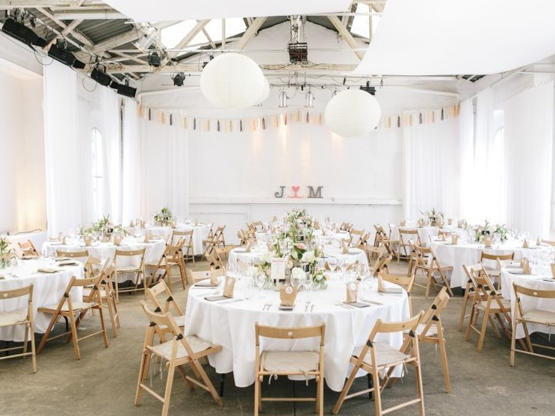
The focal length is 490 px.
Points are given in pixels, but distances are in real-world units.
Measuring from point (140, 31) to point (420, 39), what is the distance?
20.1 feet

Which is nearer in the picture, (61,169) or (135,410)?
(135,410)

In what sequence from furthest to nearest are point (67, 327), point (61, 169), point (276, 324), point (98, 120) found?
point (98, 120), point (61, 169), point (67, 327), point (276, 324)

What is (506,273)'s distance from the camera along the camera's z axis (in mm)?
5354

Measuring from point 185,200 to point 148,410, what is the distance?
10.2 metres

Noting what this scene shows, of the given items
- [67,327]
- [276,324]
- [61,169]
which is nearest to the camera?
[276,324]

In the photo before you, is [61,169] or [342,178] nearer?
[61,169]

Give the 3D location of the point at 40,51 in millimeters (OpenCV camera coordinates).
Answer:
(-4184, -2776, 8995)

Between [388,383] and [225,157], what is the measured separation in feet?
34.4

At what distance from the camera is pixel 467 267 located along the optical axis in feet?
18.8

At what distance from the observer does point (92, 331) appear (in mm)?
5941

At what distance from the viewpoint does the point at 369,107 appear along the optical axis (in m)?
6.45

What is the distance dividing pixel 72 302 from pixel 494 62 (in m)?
5.91

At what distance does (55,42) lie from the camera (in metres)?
9.00

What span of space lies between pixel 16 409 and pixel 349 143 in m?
11.1

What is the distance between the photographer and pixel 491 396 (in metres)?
3.99

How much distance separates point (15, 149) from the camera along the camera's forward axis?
9.63 m

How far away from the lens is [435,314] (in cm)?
394

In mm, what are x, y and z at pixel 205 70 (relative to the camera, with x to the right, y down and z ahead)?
(-789, -1507, 5482)

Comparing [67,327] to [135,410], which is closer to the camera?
[135,410]

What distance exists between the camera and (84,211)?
10552mm

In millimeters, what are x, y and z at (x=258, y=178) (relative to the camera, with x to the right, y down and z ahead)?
(-535, -839, 13960)

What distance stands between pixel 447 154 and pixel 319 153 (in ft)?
11.5
